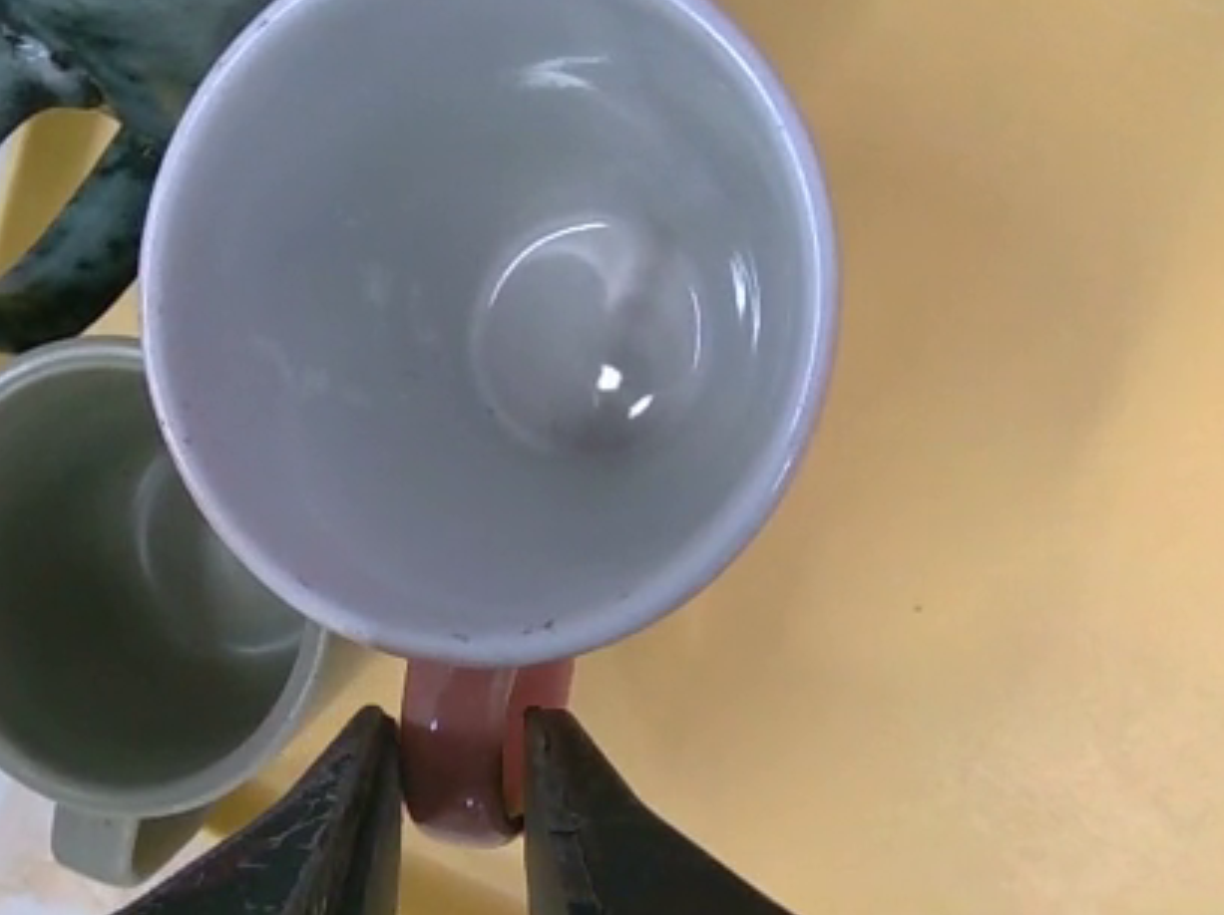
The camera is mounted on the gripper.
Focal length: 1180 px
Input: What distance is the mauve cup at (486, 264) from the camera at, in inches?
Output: 5.2 inches or so.
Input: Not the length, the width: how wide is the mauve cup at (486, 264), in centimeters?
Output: Best guess: 6.7 centimeters.
